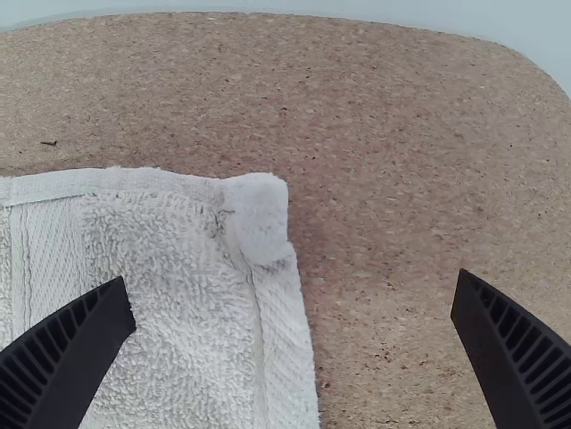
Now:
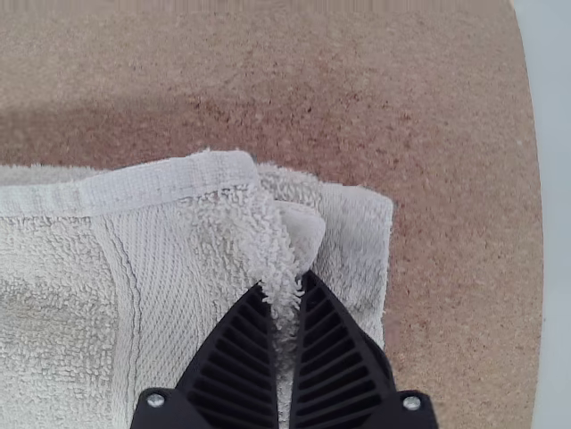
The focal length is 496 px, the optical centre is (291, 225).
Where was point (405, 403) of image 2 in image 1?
out of view
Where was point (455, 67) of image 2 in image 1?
[519, 275]
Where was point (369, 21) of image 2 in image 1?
[409, 218]
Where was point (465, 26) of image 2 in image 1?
[537, 197]
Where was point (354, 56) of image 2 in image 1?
[386, 289]
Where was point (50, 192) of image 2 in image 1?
out of view
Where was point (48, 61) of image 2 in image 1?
out of view
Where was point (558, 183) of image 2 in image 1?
out of view
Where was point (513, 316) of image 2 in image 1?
out of view
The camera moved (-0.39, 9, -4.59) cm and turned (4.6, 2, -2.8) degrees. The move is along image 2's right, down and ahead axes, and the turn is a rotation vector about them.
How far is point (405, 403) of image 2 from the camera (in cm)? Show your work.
Match in image 1: out of view, so can't triangulate
Depth by eye ≈ 9.4 cm
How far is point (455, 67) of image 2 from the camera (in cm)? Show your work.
Match in image 1: (519, 275)
Lens distortion: too large to triangulate
Depth by eye ≈ 17.5 cm
